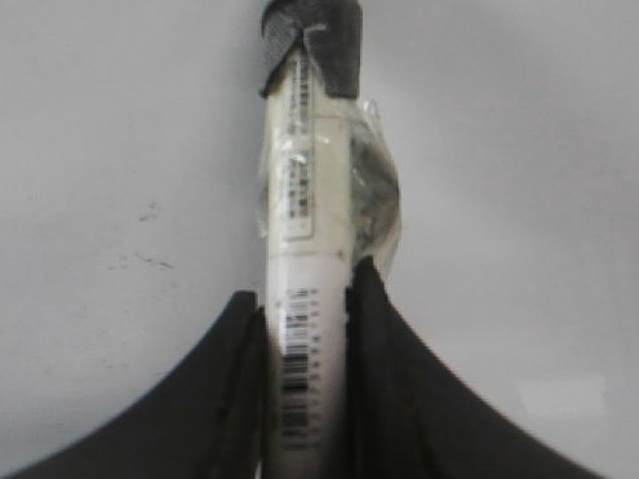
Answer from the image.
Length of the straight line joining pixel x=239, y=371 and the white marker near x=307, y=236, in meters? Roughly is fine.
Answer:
0.03
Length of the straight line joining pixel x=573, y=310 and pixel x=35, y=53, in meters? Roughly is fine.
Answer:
0.16
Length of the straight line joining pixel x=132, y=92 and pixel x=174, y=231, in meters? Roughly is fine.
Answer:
0.04
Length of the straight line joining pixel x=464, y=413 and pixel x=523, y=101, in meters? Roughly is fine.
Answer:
0.10
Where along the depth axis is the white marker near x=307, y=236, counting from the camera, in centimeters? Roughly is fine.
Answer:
11
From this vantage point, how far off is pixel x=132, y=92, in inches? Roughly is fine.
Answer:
6
